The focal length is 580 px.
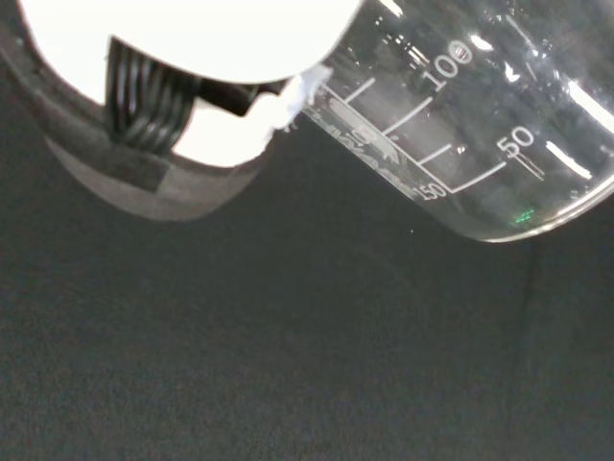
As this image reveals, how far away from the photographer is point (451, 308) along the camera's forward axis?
0.309 meters

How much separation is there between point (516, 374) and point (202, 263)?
7.34 inches

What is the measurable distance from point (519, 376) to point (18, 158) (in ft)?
0.889

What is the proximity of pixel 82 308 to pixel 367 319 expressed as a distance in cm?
13.1

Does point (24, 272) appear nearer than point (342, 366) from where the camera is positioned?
Yes

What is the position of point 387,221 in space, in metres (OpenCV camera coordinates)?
(0.039, -0.005, 0.294)

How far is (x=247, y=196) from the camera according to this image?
0.870ft

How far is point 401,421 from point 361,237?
9.5 centimetres

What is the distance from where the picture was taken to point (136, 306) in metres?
0.246

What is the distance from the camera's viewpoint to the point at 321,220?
0.918 ft

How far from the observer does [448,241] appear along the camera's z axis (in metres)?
0.308

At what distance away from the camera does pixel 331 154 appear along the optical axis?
0.924 ft

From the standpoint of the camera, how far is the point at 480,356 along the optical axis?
31.6 centimetres

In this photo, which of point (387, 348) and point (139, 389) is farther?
point (387, 348)

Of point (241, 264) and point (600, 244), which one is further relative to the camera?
point (600, 244)

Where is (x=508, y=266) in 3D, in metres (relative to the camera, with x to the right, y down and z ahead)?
(0.110, 0.019, 0.324)

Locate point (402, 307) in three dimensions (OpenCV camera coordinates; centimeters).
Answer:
(4.7, 3.9, 29.7)

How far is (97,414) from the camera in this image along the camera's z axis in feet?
0.786

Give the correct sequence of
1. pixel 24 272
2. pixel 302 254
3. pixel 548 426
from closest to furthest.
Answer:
pixel 24 272 → pixel 302 254 → pixel 548 426

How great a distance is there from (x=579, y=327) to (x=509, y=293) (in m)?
0.055

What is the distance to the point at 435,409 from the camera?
0.304m

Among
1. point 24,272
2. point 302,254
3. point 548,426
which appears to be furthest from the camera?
point 548,426

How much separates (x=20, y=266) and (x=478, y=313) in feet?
0.729
